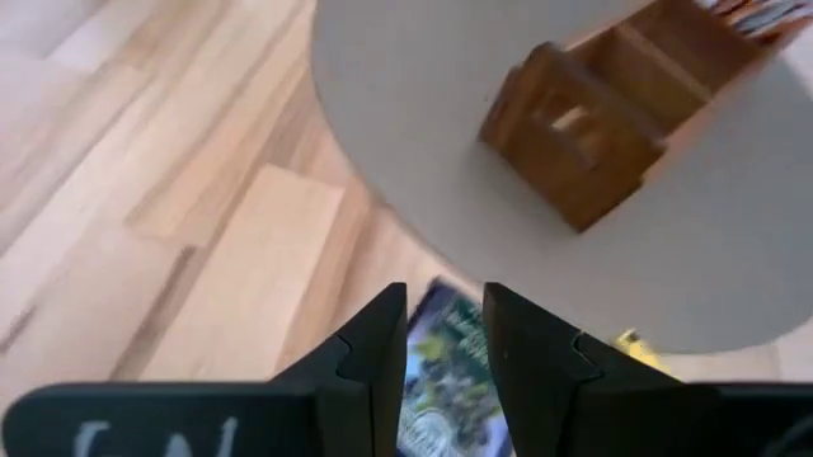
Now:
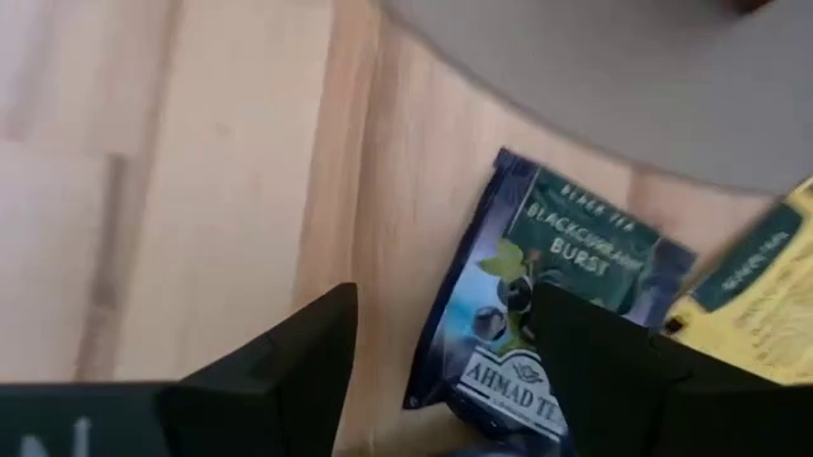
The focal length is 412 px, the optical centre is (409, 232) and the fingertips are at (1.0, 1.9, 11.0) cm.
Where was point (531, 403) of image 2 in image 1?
[434, 451]
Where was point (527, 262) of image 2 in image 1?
[445, 349]
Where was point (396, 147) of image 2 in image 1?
[369, 270]
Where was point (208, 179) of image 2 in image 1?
[244, 269]
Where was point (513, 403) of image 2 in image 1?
[420, 450]
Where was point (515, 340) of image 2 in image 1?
[429, 400]
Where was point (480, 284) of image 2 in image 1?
[411, 359]
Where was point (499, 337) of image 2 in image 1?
[418, 397]
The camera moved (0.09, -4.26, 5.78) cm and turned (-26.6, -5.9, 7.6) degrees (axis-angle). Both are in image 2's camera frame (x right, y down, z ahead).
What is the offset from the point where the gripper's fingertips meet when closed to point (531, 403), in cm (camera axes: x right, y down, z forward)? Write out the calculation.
Match in image 1: (434, 451)
Lens distortion: small
Without the rotation = (434, 451) rotated by (26.6, 5.9, -7.6) degrees = (486, 237)
Parallax in y = 237 - 403 = -166 px
Pixels from centre = 237 - 232 = 5 px
Depth = (focal length * move down - pixels from centre * move ahead) / parallax = (412 * (-4.26) - 5 * 5.78) / (-166) = (-1755.12 - 28.9) / (-166) = -1784.02 / (-166) = 10.7 cm
Right of the camera = (x - centre x) * depth / focal length = (531 - 409) * 10.7 / 412 = 3.2 cm
Down from the camera = (y - centre y) * depth / focal length = (403 - 232) * 10.7 / 412 = 4.4 cm
Offset = (right, down, depth) - fingertips = (3.2, 4.4, 10.7) - (1.0, 1.9, 11.0) = (2.2, 2.5, -0.3) cm
Would closing now pinch that exact spot? no
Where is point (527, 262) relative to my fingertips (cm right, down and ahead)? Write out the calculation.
Match in image 1: (445, 349)
Lens distortion: small
Without the rotation = (445, 349) rotated by (26.6, 5.9, -7.6) degrees = (490, 146)
Parallax in y = 146 - 262 = -116 px
Pixels from centre = 146 - 232 = -86 px
Depth = (focal length * move down - pixels from centre * move ahead) / parallax = (412 * (-4.26) - (-86) * 5.78) / (-116) = (-1755.12 - (-497.08)) / (-116) = -1258.04 / (-116) = 10.8 cm
Right of the camera = (x - centre x) * depth / focal length = (527 - 409) * 10.8 / 412 = 3.1 cm
Down from the camera = (y - centre y) * depth / focal length = (262 - 232) * 10.8 / 412 = 0.8 cm
Offset = (right, down, depth) - fingertips = (3.1, 0.8, 10.8) - (1.0, 1.9, 11.0) = (2.1, -1.1, -0.2) cm
Would closing now pinch that exact spot? maybe
